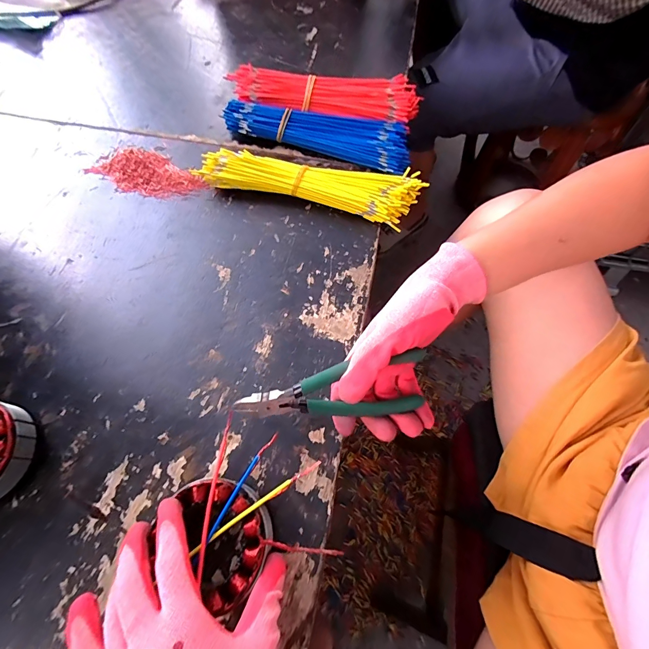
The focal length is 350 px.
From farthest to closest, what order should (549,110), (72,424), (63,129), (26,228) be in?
(549,110)
(63,129)
(26,228)
(72,424)

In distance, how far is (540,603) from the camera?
31.3 centimetres

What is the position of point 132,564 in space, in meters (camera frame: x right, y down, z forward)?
(-0.124, 0.155, 0.228)

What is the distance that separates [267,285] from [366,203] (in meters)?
0.15

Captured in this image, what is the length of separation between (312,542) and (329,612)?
1.940ft

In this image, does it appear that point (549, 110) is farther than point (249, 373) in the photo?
Yes

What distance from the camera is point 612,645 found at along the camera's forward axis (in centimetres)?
27.5

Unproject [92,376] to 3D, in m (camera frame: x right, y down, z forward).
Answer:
(-0.232, 0.052, 0.352)

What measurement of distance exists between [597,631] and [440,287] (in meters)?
0.30

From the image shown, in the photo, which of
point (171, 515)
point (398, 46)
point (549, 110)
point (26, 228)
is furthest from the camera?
point (549, 110)

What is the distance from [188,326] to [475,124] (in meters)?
0.67

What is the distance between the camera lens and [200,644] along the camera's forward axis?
0.627 feet

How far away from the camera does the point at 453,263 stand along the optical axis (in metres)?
0.27

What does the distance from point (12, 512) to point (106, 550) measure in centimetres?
9.1

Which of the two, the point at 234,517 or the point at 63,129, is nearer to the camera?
the point at 234,517

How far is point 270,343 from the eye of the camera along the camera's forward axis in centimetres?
36.0

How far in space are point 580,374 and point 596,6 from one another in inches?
22.38

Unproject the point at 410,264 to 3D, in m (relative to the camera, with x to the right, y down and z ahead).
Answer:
(0.265, -0.186, 1.093)

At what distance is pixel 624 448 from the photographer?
33.6 centimetres

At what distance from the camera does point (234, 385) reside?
343 millimetres

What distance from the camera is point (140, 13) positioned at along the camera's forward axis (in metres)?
0.62

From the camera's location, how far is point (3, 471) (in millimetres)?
286

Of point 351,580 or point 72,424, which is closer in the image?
point 72,424
